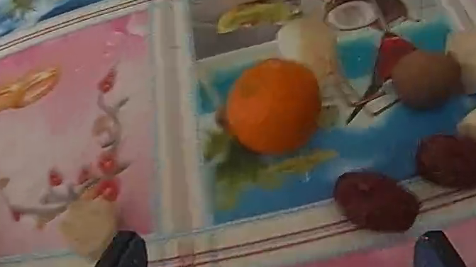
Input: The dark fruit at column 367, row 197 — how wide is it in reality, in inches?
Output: 0.7 in
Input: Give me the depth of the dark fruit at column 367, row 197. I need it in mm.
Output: 137 mm
